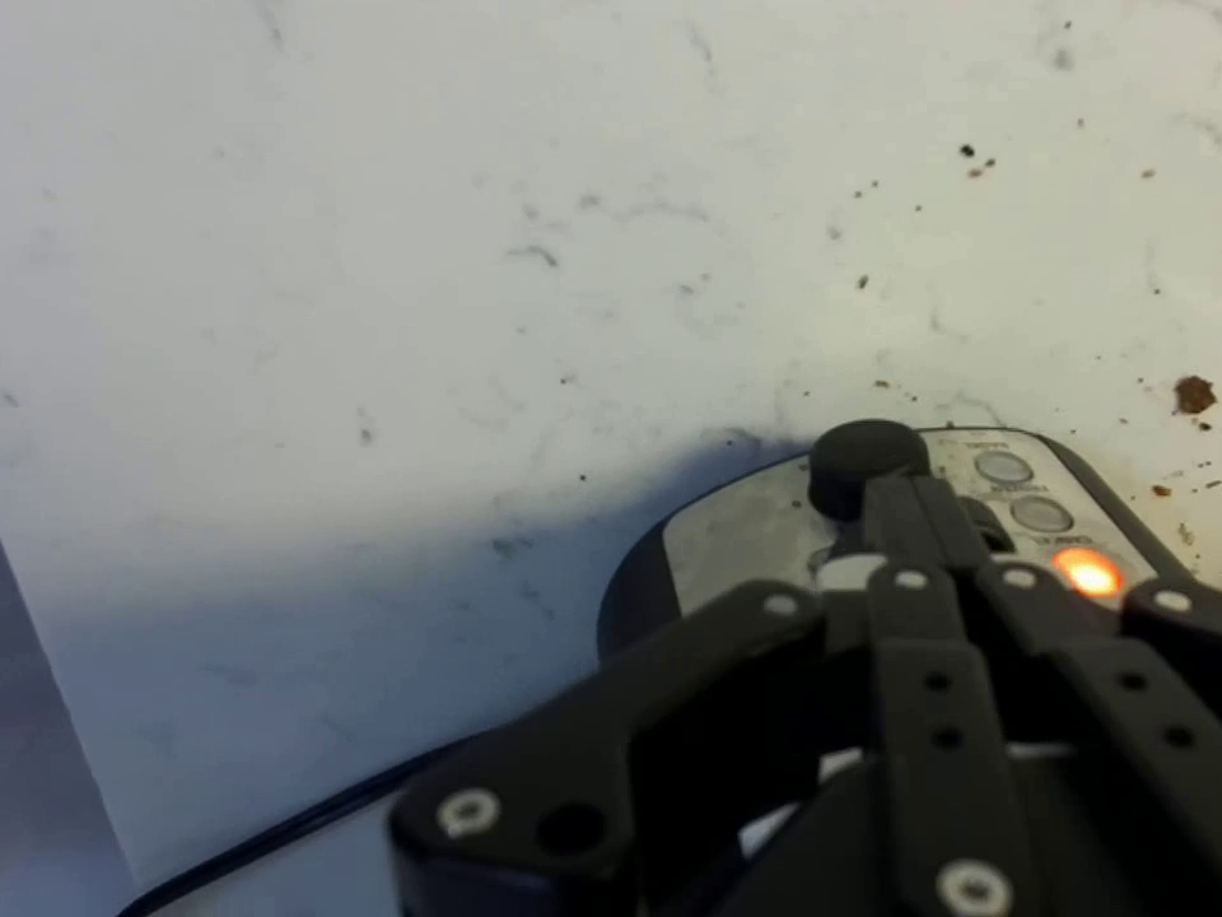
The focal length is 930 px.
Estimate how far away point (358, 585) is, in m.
0.250
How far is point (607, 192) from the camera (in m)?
0.212
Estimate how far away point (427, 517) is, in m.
0.244
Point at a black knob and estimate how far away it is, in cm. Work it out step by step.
Pixel: (864, 450)
Opposite edges: (809, 495), (913, 431)
Size in pixels = sqrt((913 - 809)^2 + (495 - 431)^2) = 122 px
Real size ≈ 2.8 cm
Distance = focal length * real size / size in pixels = 930 * 2.8 / 122 = 21.3 cm
